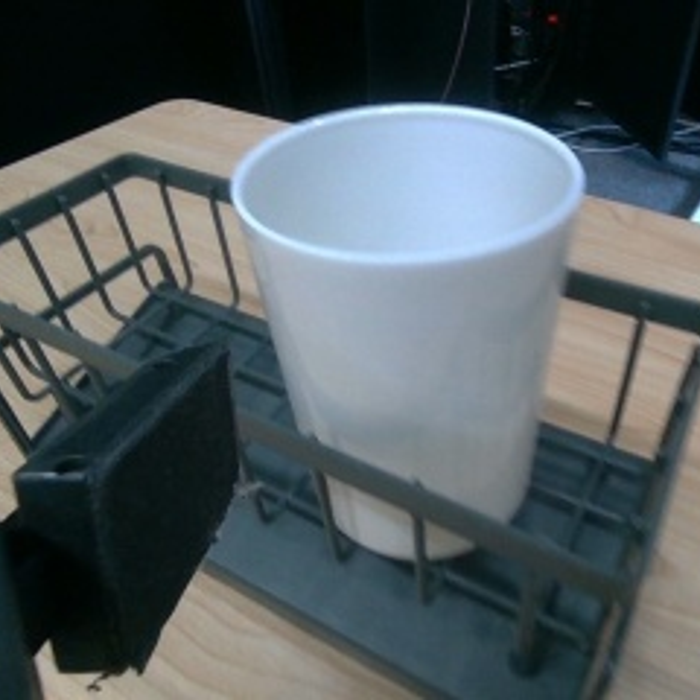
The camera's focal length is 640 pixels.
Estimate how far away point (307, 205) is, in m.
0.158
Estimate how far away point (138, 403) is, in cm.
7.3
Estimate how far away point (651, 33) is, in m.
1.484
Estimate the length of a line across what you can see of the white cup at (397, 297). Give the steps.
True size ≈ 6.3 cm
Edges: (256, 270), (553, 327)
Size in pixels = √((553 - 256)² + (327 - 270)²) = 302 px
